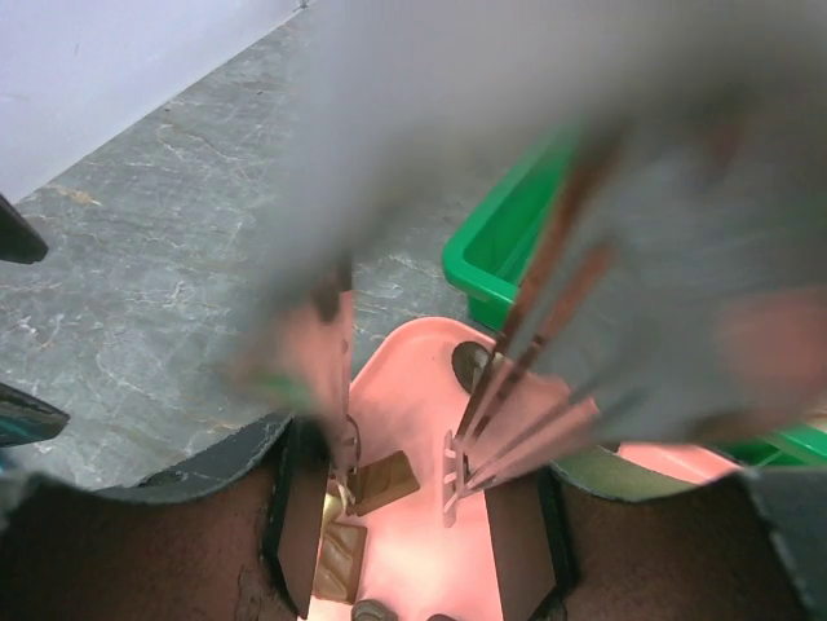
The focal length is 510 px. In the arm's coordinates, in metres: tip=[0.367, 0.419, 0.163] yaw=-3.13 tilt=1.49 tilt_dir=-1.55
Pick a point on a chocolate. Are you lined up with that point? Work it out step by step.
Chocolate: at (383, 481)
Going straight down, the gripper lands at: (429, 507)
Gap right in the picture ≈ -0.023 m
Gap up in the picture ≈ 0.009 m
Picture right, in the arm's axes = (cos(yaw), sin(yaw)) = (cos(-3.13), sin(-3.13)) = (-1.000, -0.012)
Picture up, in the arm's axes = (-sin(yaw), cos(yaw)) = (0.012, -1.000)
Move = gap right × picture right + gap up × picture up = -0.023 × (-1.000, -0.012) + 0.009 × (0.012, -1.000) = (0.023, -0.009) m
Target = tip + move = (0.367, 0.419) + (0.023, -0.009) = (0.390, 0.410) m
Length of the move = √(0.023² + (-0.009)²) = 0.025 m
Lined up (within 0.02 m)? 0.025 ≥ 0.02, so no
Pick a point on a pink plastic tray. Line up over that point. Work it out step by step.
Pink plastic tray: at (427, 568)
Going straight down, the gripper lands at: (429, 507)
Gap right in the picture ≈ -0.002 m
Gap up in the picture ≈ -0.029 m
Picture right, in the arm's axes = (cos(yaw), sin(yaw)) = (cos(-3.13), sin(-3.13)) = (-1.000, -0.012)
Picture up, in the arm's axes = (-sin(yaw), cos(yaw)) = (0.012, -1.000)
Move = gap right × picture right + gap up × picture up = -0.002 × (-1.000, -0.012) + (-0.029) × (0.012, -1.000) = (0.002, 0.029) m
Target = tip + move = (0.367, 0.419) + (0.002, 0.029) = (0.369, 0.448) m
Length of the move = √(0.002² + 0.029²) = 0.029 m
Lined up to begin with (within 0.02 m)? 0.029 ≥ 0.02, so no
